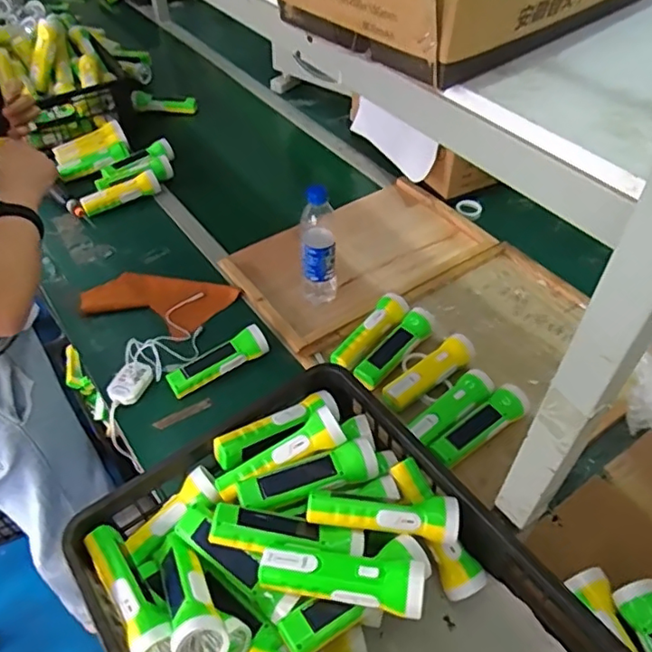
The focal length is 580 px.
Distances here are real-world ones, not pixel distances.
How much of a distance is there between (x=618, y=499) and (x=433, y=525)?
1.067ft

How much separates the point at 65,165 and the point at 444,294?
941mm

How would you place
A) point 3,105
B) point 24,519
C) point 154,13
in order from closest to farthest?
point 3,105 → point 24,519 → point 154,13

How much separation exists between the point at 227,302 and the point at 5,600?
102.6cm

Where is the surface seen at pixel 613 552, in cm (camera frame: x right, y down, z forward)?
(37.8, 29.9, 74.4)

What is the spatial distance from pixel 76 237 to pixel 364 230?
2.029 feet

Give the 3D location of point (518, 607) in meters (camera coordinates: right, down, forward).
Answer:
(0.221, 0.322, 0.648)

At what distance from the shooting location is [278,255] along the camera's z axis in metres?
1.132

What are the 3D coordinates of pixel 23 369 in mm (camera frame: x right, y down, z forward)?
(-434, 63, 832)

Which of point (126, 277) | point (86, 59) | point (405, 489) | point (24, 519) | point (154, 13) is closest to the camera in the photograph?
point (405, 489)

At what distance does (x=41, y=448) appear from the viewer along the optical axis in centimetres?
89.5

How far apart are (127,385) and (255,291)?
0.975 ft

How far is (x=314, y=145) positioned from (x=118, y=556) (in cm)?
134.7

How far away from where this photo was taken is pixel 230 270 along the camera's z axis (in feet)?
3.651

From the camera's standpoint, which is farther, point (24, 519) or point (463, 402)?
point (24, 519)

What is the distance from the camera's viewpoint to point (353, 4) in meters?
0.475

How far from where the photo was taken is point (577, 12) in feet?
1.681

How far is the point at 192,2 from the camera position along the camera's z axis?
2.035 meters

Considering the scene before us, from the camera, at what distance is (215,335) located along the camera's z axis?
1035 mm

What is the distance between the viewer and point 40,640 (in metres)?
1.374

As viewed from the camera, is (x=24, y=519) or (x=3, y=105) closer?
(x=3, y=105)

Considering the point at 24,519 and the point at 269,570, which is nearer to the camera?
the point at 269,570

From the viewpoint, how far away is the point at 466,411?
2.746ft
